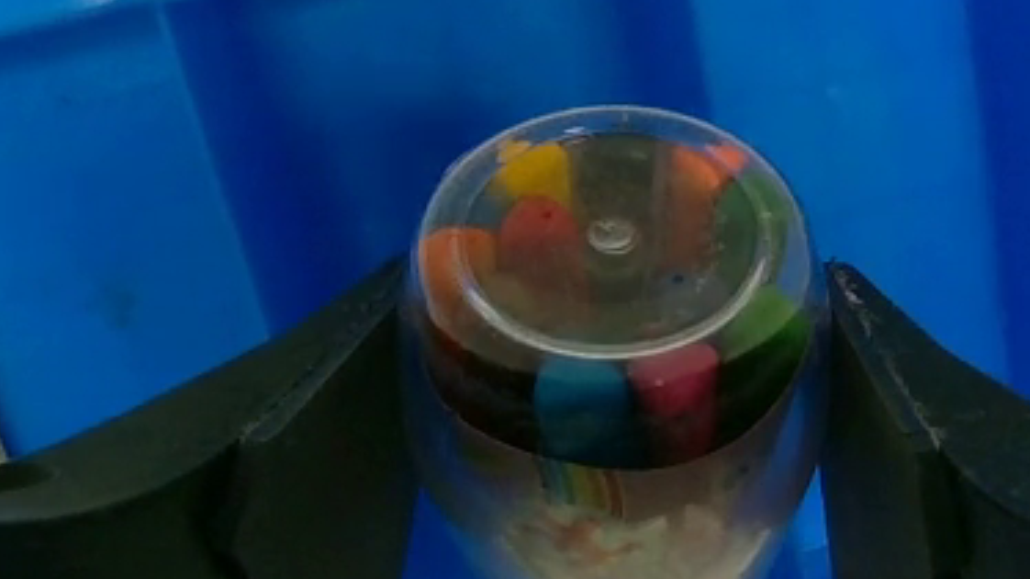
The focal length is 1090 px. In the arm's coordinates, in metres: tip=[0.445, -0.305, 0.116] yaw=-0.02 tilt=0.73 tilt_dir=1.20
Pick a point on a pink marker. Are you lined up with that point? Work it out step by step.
Pink marker: at (673, 384)
Going straight down, the gripper lands at: (623, 284)
Gap right in the picture ≈ -0.004 m
Gap up in the picture ≈ 0.001 m
Picture right, in the arm's axes = (cos(yaw), sin(yaw)) = (cos(-0.02), sin(-0.02)) = (1.000, -0.020)
Picture up, in the arm's axes = (-sin(yaw), cos(yaw)) = (0.020, 1.000)
Move = gap right × picture right + gap up × picture up = -0.004 × (1.000, -0.020) + 0.001 × (0.020, 1.000) = (-0.004, 0.001) m
Goal = tip + move = (0.445, -0.305) + (-0.004, 0.001) = (0.441, -0.304) m
Length of the move = √((-0.004)² + 0.001²) = 0.004 m
Lined up (within 0.02 m)? 0.004 < 0.02, so yes
